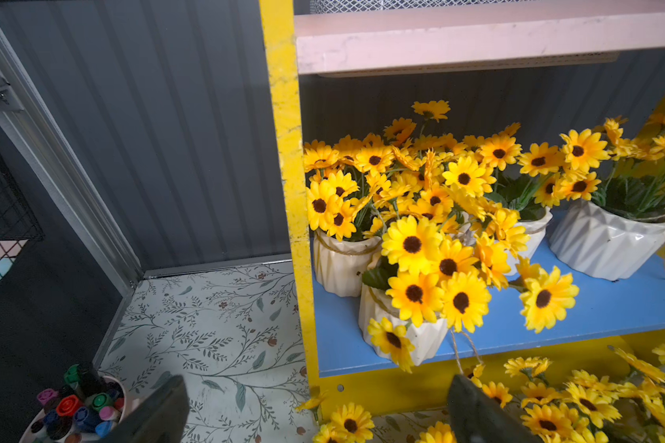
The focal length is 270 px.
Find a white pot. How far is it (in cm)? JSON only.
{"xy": [605, 244], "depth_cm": 31.9}
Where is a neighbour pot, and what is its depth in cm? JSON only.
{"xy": [534, 226], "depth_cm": 30.6}
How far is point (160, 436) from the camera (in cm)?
8.1
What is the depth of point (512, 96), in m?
0.480
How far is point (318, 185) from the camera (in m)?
0.222
